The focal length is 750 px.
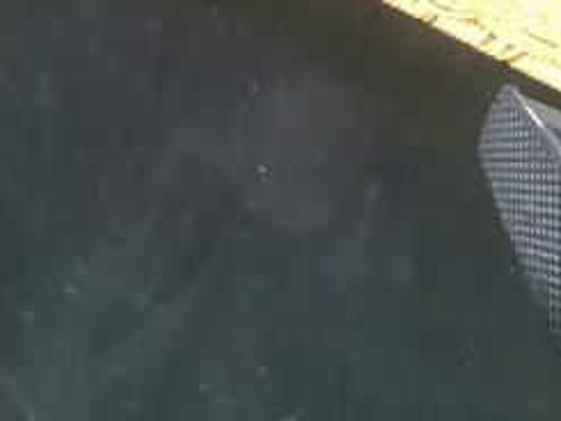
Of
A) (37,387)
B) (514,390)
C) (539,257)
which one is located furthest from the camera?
(514,390)

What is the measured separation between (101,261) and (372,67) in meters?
0.116

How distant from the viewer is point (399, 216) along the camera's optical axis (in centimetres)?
26.4

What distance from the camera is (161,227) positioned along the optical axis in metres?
0.253

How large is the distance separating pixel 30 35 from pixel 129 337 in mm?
111

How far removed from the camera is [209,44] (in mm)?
259

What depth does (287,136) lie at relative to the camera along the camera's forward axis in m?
0.261

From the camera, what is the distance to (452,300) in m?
0.264

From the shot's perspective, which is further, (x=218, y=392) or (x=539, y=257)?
(x=218, y=392)

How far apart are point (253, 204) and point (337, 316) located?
1.84 inches

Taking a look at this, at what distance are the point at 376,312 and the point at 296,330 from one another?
28mm

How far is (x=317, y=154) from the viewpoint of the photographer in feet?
0.859

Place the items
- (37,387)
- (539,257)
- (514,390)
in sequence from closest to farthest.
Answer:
1. (539,257)
2. (37,387)
3. (514,390)

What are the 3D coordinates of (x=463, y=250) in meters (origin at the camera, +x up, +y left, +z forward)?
(-0.013, -0.060, 0.266)

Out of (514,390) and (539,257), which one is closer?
(539,257)

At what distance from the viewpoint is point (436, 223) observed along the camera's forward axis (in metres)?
0.265

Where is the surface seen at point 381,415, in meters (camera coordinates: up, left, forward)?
(-0.067, -0.032, 0.259)

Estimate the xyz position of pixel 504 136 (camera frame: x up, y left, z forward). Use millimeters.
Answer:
(13, -36, 130)

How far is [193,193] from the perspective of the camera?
0.837 ft

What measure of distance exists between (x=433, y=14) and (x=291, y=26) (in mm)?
48

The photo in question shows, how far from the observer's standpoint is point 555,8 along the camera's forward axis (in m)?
0.220

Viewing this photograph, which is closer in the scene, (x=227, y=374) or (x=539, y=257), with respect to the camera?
(x=539, y=257)

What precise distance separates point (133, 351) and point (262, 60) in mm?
109
